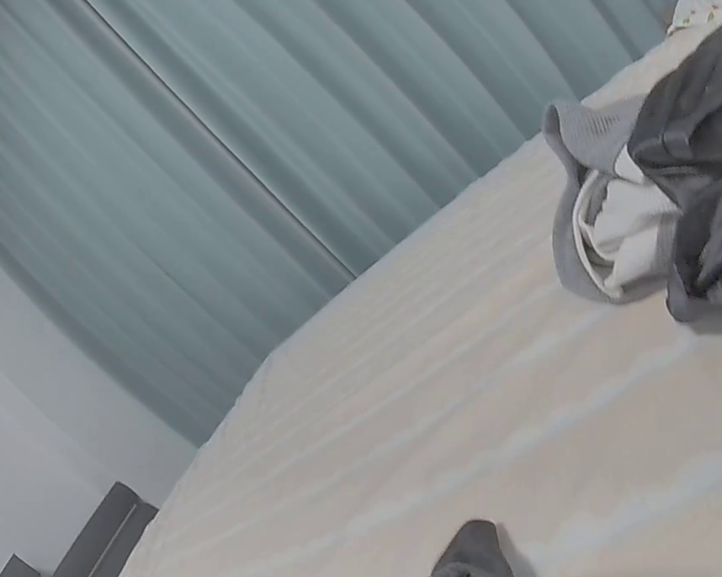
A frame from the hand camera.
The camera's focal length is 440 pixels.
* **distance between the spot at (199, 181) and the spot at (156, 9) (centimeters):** 67
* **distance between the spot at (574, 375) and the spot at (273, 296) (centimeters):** 169
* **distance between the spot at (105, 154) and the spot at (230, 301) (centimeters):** 82
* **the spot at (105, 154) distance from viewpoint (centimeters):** 172
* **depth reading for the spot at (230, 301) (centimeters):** 191
